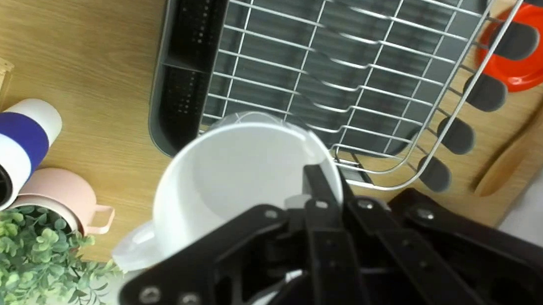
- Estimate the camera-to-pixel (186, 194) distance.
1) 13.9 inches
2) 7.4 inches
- 2
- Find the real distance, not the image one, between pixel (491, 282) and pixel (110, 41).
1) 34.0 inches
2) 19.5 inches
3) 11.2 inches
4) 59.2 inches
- 2
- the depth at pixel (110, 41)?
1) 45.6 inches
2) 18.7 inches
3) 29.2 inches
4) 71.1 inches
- 2
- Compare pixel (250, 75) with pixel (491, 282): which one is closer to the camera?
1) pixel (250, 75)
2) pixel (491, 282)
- 2
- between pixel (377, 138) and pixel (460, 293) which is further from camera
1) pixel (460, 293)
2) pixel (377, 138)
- 2
